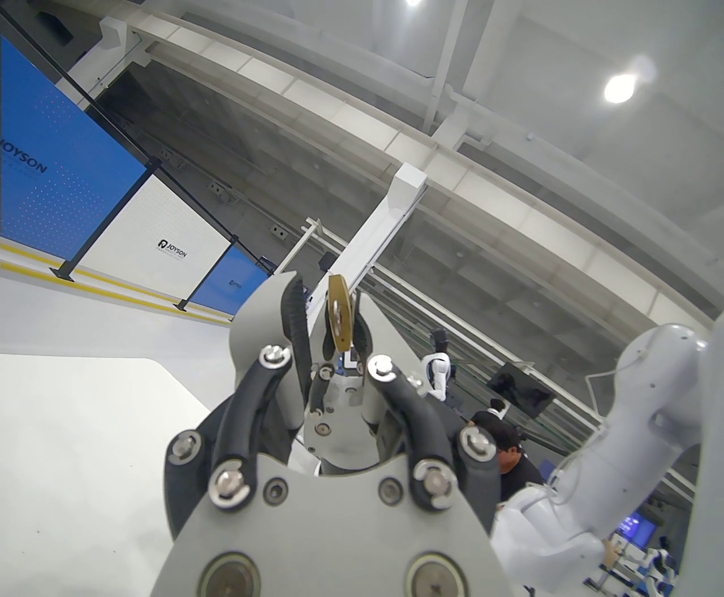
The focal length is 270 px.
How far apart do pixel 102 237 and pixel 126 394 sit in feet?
7.55

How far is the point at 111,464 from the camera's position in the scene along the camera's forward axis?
325mm

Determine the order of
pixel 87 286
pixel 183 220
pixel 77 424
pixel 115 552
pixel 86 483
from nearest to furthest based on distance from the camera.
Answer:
pixel 115 552
pixel 86 483
pixel 77 424
pixel 87 286
pixel 183 220

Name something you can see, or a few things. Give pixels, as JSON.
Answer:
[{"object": "brass key", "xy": [339, 316]}]

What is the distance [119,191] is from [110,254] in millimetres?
575

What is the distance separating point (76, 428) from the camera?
331mm

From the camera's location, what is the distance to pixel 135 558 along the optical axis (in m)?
0.25

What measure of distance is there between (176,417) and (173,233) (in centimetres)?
268.2

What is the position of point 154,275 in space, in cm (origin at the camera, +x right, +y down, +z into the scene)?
(-195.8, -28.1, 275.8)

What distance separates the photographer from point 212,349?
2907 millimetres

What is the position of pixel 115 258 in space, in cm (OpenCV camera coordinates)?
(-196.4, -37.4, 224.8)

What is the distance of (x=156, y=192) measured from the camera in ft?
7.25

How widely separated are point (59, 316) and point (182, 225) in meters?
1.43

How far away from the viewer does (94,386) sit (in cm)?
41.6

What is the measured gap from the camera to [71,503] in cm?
25.0

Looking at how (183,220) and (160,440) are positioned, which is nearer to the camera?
(160,440)

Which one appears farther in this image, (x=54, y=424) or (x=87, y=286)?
(x=87, y=286)

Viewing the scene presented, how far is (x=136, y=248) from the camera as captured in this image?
2378 millimetres
